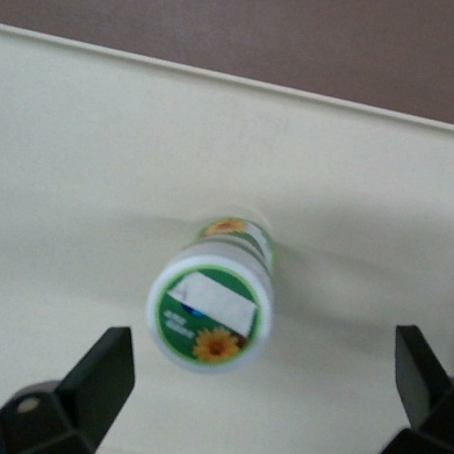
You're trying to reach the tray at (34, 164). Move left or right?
left
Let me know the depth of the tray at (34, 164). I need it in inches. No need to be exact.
11 in
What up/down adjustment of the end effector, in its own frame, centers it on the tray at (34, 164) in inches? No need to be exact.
up 2 in
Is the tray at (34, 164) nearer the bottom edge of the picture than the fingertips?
no
